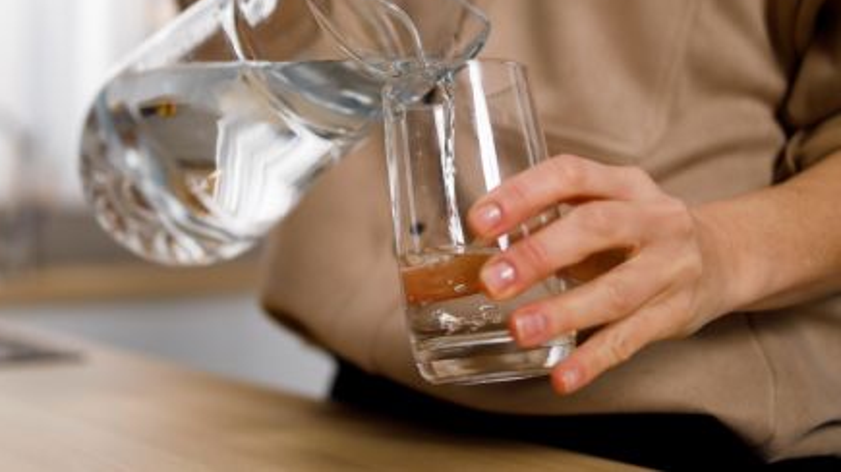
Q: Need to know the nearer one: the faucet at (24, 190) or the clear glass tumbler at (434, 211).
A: clear glass tumbler
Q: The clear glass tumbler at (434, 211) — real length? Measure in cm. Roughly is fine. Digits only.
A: 14
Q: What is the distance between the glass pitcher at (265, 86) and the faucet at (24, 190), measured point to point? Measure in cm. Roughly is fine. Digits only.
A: 167
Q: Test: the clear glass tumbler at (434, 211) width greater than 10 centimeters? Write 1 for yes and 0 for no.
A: 0
